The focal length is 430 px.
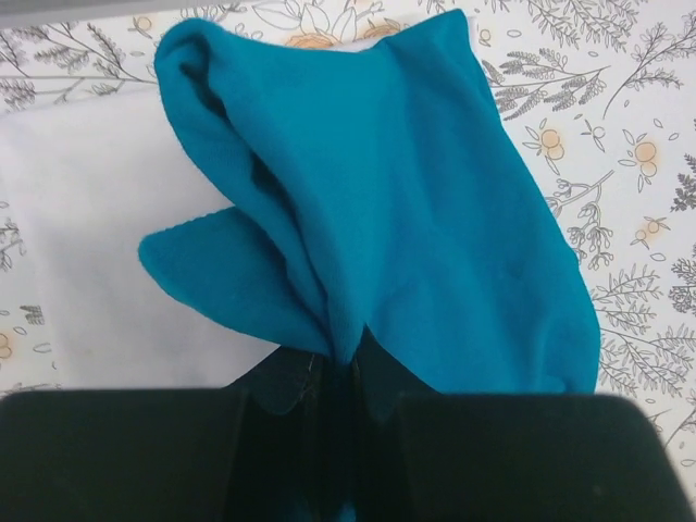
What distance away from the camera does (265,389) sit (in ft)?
0.253

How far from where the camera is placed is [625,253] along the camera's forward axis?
9.52 inches

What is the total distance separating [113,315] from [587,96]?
0.282m

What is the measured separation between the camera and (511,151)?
208 mm

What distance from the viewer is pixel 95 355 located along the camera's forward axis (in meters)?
0.214

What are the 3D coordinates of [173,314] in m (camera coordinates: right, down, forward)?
(-0.083, 0.025, 0.213)

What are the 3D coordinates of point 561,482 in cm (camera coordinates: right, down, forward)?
(1.5, 1.5, 2.9)

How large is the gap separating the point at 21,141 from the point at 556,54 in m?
0.285

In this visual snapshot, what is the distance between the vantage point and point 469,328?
0.201 meters

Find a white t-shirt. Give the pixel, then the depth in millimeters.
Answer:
(77, 219), 210 millimeters

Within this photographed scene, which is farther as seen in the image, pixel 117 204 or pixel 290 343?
pixel 117 204

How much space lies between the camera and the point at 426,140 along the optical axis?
205 mm

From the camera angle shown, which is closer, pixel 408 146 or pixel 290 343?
pixel 290 343

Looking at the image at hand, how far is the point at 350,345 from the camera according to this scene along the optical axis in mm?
103

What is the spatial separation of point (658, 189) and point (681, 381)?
0.113 m

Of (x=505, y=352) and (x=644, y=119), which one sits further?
(x=644, y=119)

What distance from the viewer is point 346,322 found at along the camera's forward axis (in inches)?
4.11

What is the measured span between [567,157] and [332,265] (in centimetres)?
19.3
